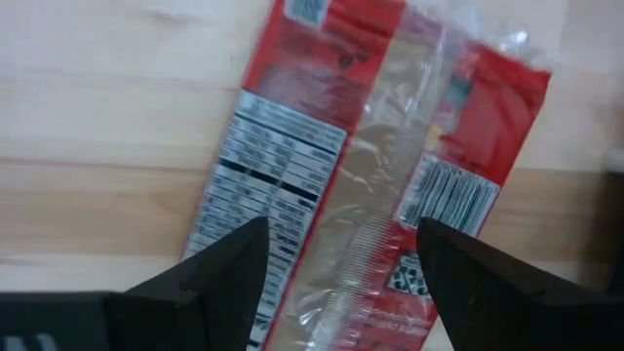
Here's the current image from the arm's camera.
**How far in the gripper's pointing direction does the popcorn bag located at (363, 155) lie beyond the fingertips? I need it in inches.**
Approximately 0.4 inches.

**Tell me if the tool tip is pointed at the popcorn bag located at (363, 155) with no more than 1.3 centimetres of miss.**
no

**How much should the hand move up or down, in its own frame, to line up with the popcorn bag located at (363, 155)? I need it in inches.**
Up by 0.9 inches.

